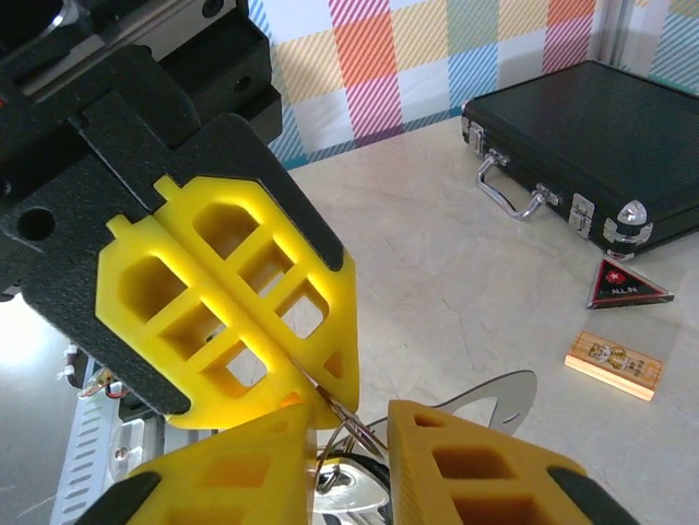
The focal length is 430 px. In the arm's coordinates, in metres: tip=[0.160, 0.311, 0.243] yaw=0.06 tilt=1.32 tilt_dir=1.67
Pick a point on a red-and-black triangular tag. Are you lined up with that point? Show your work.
Red-and-black triangular tag: at (617, 284)
Going straight down, the gripper lands: below the image
Error right in the image ≈ 0.209 m
Error up in the image ≈ 0.226 m
Image right, in the arm's axes = (cos(yaw), sin(yaw)) = (cos(0.06), sin(0.06)) = (0.998, 0.060)
Image up, in the arm's axes = (-sin(yaw), cos(yaw)) = (-0.060, 0.998)
Move = error right × image right + error up × image up = 0.209 × (0.998, 0.060) + 0.226 × (-0.060, 0.998) = (0.195, 0.238) m
New position = tip + move = (0.160, 0.311) + (0.195, 0.238) = (0.355, 0.549) m
Length of the move = √(0.195² + 0.238²) = 0.308 m
Lined up (within 0.02 m)? 0.308 ≥ 0.02, so no
